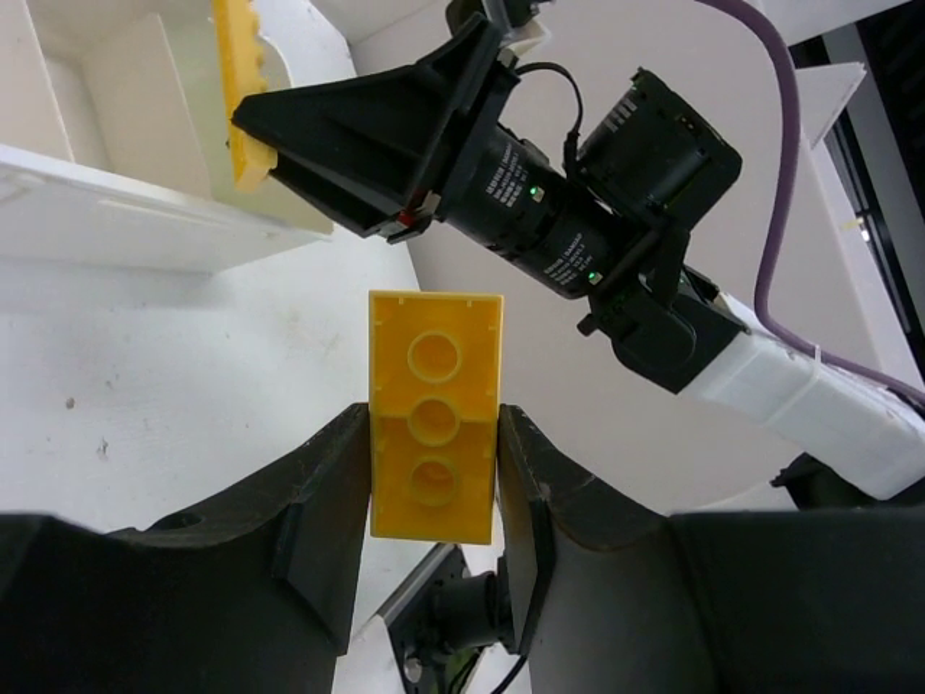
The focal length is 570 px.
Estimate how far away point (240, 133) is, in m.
0.240
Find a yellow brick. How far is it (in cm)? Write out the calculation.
Pixel: (435, 343)
Edges: (428, 540), (436, 294)
Span in the image = √((436 - 428)² + (540 - 294)²) = 246 px
Real span ≈ 5.9 cm
Distance from the camera = focal length · real span / span in the image = 570 · 5.9 / 246 = 13.7 cm
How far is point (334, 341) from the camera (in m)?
0.526
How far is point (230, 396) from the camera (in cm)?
37.2
